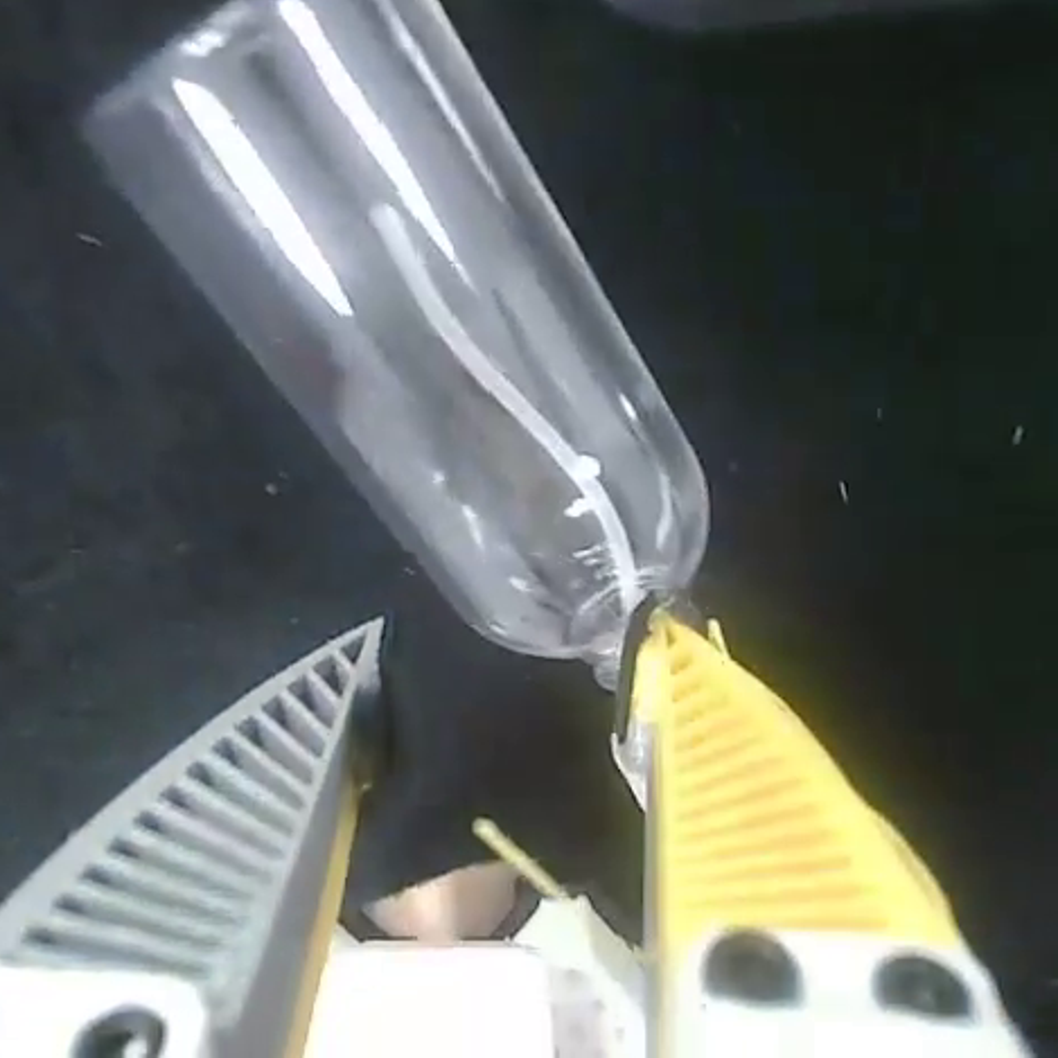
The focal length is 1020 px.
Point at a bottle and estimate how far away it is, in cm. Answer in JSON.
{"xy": [316, 150], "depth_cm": 13.6}
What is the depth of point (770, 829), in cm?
9.6
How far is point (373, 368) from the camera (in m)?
0.148
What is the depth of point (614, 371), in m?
0.154
